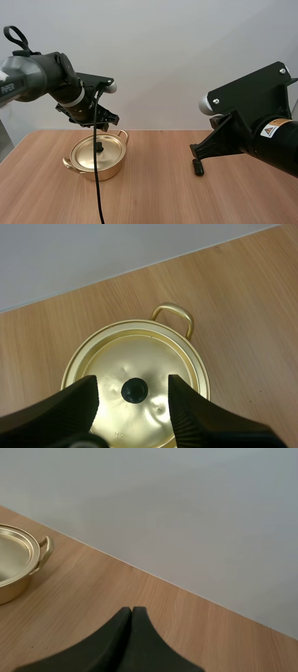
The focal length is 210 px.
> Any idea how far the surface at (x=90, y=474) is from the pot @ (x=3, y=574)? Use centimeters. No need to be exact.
~24 cm
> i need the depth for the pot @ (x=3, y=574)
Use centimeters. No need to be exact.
The pot @ (x=3, y=574) sits about 35 cm away.
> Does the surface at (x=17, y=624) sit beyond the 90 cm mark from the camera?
no
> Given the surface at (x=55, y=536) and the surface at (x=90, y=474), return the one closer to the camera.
The nearer one is the surface at (x=90, y=474).
